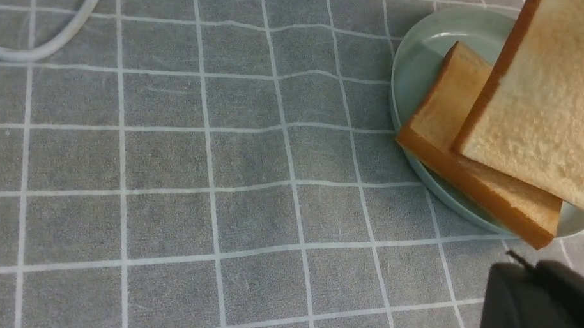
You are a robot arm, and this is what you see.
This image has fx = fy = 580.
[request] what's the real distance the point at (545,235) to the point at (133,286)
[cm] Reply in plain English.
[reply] The distance separating the point at (545,235) and the point at (133,286) is roughly 23.7 cm.
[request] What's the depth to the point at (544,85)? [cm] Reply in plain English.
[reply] Relative to the camera, the point at (544,85) sits at a depth of 32.8 cm.
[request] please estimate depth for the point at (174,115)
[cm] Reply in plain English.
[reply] The range from the camera to the point at (174,115) is 34.0 cm.
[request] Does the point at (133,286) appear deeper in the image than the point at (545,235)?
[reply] nope
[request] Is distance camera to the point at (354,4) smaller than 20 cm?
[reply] nope
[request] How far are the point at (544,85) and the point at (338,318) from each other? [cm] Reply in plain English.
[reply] The estimated distance from the point at (338,318) to the point at (544,85) is 17.8 cm.
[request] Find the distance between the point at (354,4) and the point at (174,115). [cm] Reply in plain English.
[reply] From the point at (354,4) to the point at (174,115) it is 16.3 cm.
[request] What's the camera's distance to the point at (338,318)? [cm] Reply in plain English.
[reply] The point at (338,318) is at a depth of 33.3 cm.
